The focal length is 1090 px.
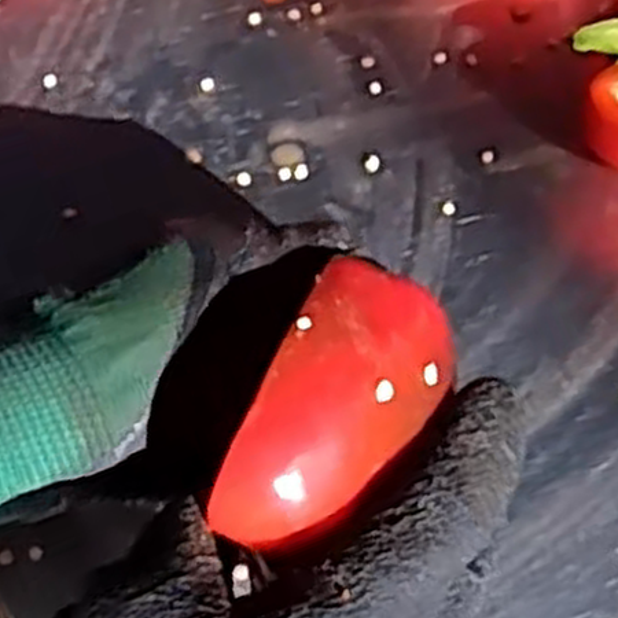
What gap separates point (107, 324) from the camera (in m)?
0.282

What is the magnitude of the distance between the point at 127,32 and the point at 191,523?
0.920 ft

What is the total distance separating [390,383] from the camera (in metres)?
0.262

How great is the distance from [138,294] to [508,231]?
0.601 ft

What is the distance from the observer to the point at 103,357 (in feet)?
0.907

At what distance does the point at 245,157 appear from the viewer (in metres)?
0.437

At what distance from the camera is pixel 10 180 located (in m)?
0.429

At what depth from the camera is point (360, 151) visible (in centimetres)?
43.9

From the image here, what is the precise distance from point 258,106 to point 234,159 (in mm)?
28

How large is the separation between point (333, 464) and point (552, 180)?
220mm

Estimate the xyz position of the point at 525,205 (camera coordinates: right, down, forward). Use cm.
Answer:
(8.5, -4.1, 42.7)

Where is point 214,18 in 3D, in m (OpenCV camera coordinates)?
(-0.041, -0.125, 0.472)

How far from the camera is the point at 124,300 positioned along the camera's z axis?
28.7 centimetres

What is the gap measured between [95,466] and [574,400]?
0.184 m

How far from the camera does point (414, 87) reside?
0.456 metres

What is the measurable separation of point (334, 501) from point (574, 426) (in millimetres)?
152

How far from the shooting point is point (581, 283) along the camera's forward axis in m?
0.409

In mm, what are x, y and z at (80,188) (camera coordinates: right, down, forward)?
(-89, -47, 426)
